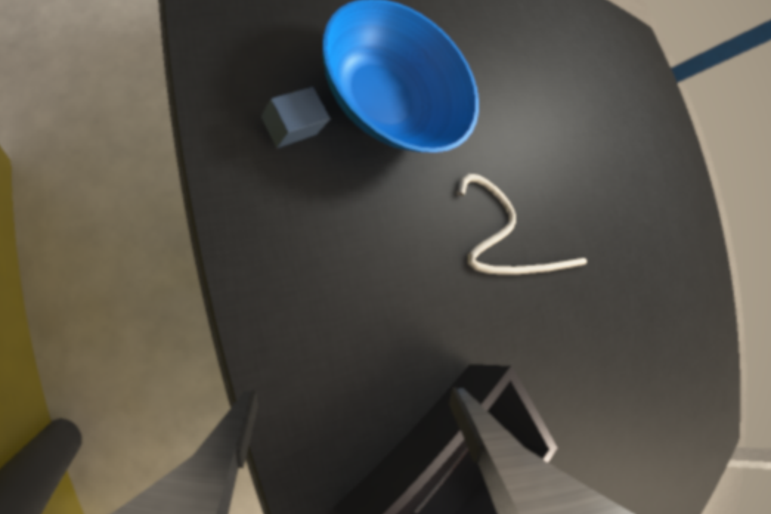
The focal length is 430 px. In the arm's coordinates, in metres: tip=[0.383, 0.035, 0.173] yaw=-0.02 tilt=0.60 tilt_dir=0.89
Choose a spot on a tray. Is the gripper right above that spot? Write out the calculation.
Tray: at (434, 446)
Where the gripper would land if it went straight down: (251, 365)
Gap right in the image: about 0.119 m
Gap up in the image: about -0.060 m
Image right, in the arm's axes = (cos(yaw), sin(yaw)) = (cos(-0.02), sin(-0.02)) = (1.000, -0.020)
Image up, in the arm's axes = (-sin(yaw), cos(yaw)) = (0.020, 1.000)
Move = gap right * image right + gap up * image up = 0.119 * (1.000, -0.020) + (-0.060) * (0.020, 1.000) = (0.118, -0.062) m
New position = tip + move = (0.383, 0.035) + (0.118, -0.062) = (0.501, -0.027) m
Length of the move = sqrt(0.118^2 + (-0.062)^2) = 0.133 m
Lined up (within 0.02 m)? 0.133 >= 0.02, so no
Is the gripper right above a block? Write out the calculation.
Block: at (294, 117)
Where the gripper would land if it went straight down: (251, 365)
Gap right in the image: about 0.018 m
Gap up in the image: about 0.166 m
Image right, in the arm's axes = (cos(yaw), sin(yaw)) = (cos(-0.02), sin(-0.02)) = (1.000, -0.020)
Image up, in the arm's axes = (-sin(yaw), cos(yaw)) = (0.020, 1.000)
Move = gap right * image right + gap up * image up = 0.018 * (1.000, -0.020) + 0.166 * (0.020, 1.000) = (0.021, 0.166) m
New position = tip + move = (0.383, 0.035) + (0.021, 0.166) = (0.404, 0.201) m
Length of the move = sqrt(0.021^2 + 0.166^2) = 0.167 m
Lined up (within 0.02 m)? 0.167 >= 0.02, so no
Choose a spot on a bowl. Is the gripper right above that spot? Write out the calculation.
Bowl: at (399, 77)
Where the gripper would land if it went straight down: (251, 365)
Gap right in the image: about 0.123 m
Gap up in the image: about 0.245 m
Image right, in the arm's axes = (cos(yaw), sin(yaw)) = (cos(-0.02), sin(-0.02)) = (1.000, -0.020)
Image up, in the arm's axes = (-sin(yaw), cos(yaw)) = (0.020, 1.000)
Move = gap right * image right + gap up * image up = 0.123 * (1.000, -0.020) + 0.245 * (0.020, 1.000) = (0.128, 0.243) m
New position = tip + move = (0.383, 0.035) + (0.128, 0.243) = (0.511, 0.278) m
Length of the move = sqrt(0.128^2 + 0.243^2) = 0.275 m
Lined up (within 0.02 m)? 0.275 >= 0.02, so no
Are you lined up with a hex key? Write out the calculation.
Hex key: at (440, 480)
Where the gripper would land if it went straight down: (251, 365)
Gap right in the image: about 0.152 m
Gap up in the image: about -0.103 m
Image right, in the arm's axes = (cos(yaw), sin(yaw)) = (cos(-0.02), sin(-0.02)) = (1.000, -0.020)
Image up, in the arm's axes = (-sin(yaw), cos(yaw)) = (0.020, 1.000)
Move = gap right * image right + gap up * image up = 0.152 * (1.000, -0.020) + (-0.103) * (0.020, 1.000) = (0.150, -0.106) m
New position = tip + move = (0.383, 0.035) + (0.150, -0.106) = (0.533, -0.071) m
Length of the move = sqrt(0.150^2 + (-0.106)^2) = 0.184 m
Lined up (within 0.02 m)? 0.184 >= 0.02, so no
